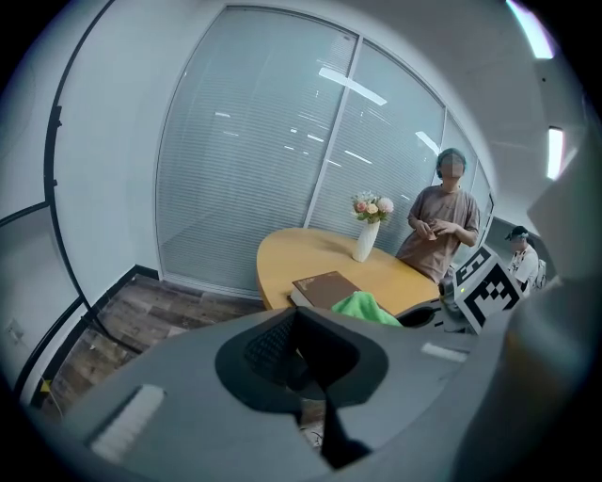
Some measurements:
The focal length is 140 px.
[INFO] camera depth of the point at (224, 129): 65 centimeters
[INFO] farthest of the point at (222, 191) and the point at (402, 297): the point at (222, 191)
[INFO] farther from camera (the point at (369, 290) vs the point at (330, 324)): the point at (369, 290)
[INFO] closer: the point at (410, 295) or the point at (284, 152): the point at (410, 295)
[INFO] Euclidean the point at (369, 290)–the point at (402, 297): 15 centimeters
